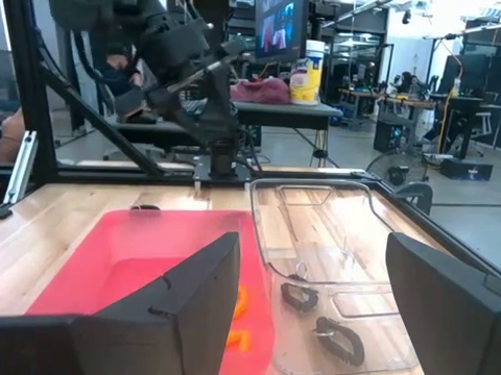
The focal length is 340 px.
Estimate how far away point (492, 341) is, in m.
0.061
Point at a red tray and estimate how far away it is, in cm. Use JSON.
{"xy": [139, 241], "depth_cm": 44.3}
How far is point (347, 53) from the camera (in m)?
5.146
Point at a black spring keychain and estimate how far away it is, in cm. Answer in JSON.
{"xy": [327, 328], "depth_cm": 35.8}
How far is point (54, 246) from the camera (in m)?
0.466
